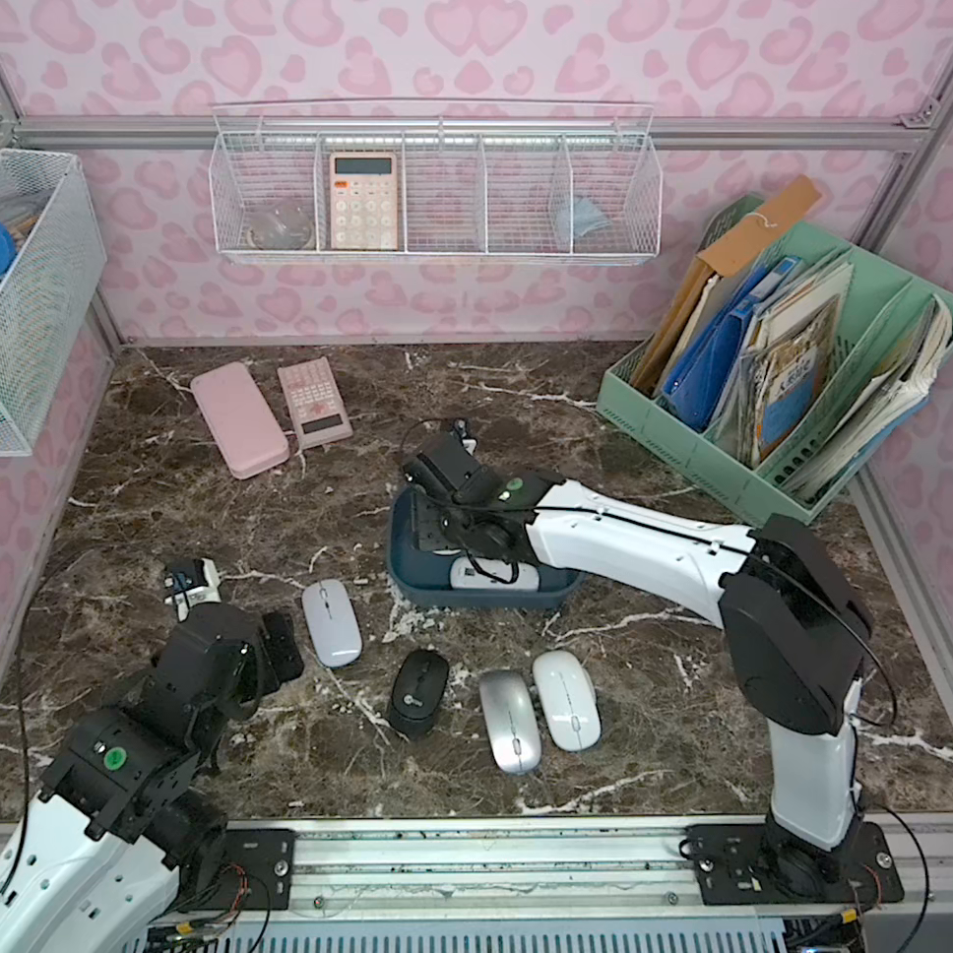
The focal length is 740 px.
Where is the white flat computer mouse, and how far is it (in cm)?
(570, 702), 82.9 cm
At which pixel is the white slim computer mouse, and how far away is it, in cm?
(338, 638), 89.7 cm
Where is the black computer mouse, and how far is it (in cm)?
(422, 674), 85.7 cm
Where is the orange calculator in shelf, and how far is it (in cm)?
(363, 185), 95.0 cm
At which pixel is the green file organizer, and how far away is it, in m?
(795, 380), 0.968 m
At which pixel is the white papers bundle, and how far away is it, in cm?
(918, 367), 83.0 cm
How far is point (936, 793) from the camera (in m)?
0.794
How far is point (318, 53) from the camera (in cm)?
91.5
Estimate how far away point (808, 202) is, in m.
0.920
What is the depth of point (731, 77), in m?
0.939
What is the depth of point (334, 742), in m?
0.830
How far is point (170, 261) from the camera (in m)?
1.153
